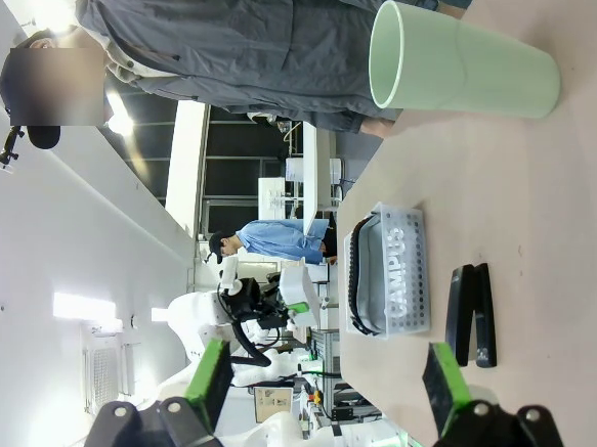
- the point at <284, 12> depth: 0.59 m
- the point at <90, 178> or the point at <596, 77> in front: the point at <596, 77>
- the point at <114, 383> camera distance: 2.71 m
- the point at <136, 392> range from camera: 3.10 m
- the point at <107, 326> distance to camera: 2.81 m
